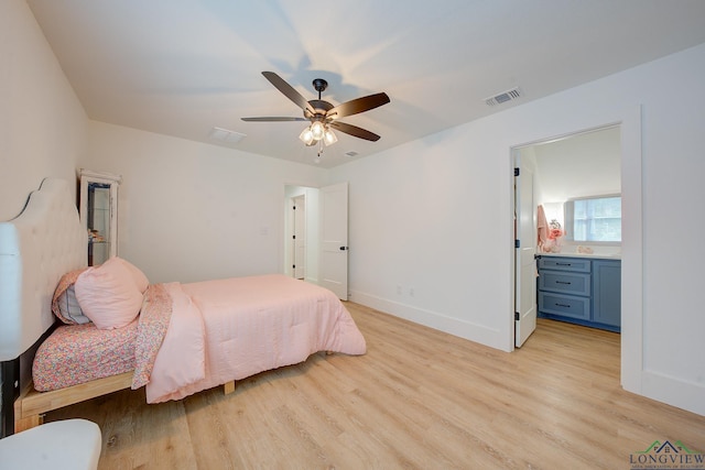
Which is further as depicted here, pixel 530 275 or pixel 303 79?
pixel 530 275

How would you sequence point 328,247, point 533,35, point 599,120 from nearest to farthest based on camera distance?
1. point 533,35
2. point 599,120
3. point 328,247

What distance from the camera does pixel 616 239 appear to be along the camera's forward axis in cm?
360

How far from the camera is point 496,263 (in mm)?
2707

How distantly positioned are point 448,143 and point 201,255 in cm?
357

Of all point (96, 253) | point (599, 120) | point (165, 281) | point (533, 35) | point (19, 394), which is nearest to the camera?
point (19, 394)

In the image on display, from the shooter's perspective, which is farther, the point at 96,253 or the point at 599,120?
the point at 96,253

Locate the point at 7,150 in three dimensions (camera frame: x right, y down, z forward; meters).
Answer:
(-1.74, -0.43, 1.30)

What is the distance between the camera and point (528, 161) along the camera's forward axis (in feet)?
9.67

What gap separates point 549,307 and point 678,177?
2.35 meters

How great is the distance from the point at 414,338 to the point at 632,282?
1.91 metres

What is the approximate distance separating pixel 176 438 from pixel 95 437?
2.60 ft

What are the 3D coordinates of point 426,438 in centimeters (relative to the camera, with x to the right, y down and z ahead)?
(44, 121, 153)

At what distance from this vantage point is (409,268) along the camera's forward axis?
3.57 m

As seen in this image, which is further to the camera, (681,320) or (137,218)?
(137,218)

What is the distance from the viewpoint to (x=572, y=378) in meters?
2.15

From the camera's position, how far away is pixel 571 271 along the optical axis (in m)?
3.44

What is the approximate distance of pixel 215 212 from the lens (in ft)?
12.1

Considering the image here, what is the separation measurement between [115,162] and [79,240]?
4.11 feet

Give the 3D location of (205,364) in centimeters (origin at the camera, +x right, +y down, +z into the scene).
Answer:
(-103, 91, 180)

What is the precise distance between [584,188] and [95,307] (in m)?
5.61

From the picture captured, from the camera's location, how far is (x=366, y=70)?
1.98 meters

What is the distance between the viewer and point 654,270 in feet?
6.15
